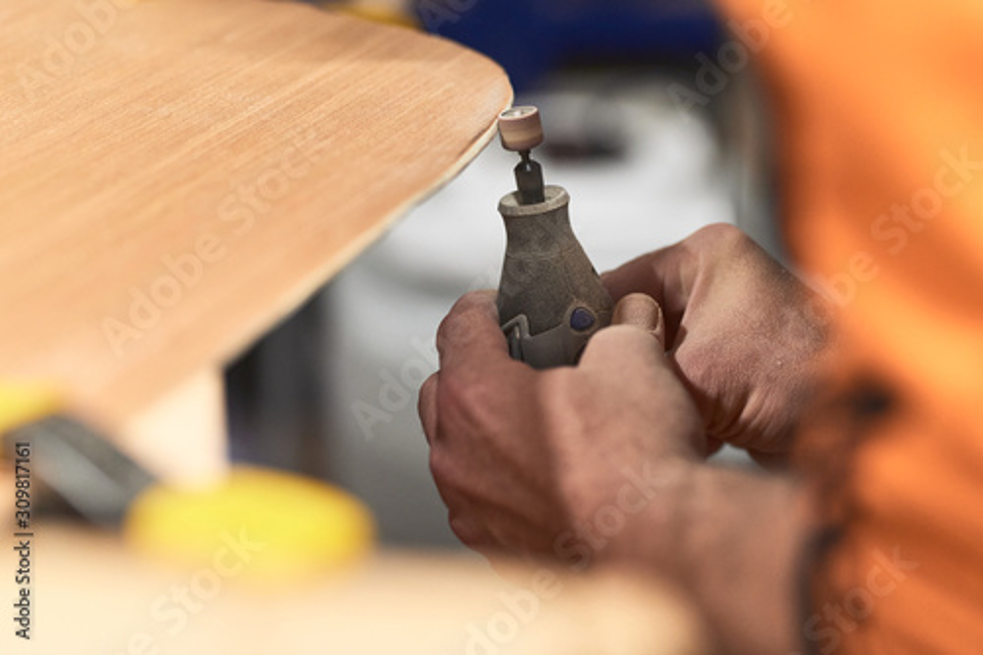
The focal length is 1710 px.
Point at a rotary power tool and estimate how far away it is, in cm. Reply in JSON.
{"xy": [543, 260], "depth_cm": 65.1}
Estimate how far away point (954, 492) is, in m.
0.590
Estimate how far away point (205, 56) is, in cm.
68.0
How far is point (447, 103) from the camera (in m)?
0.613
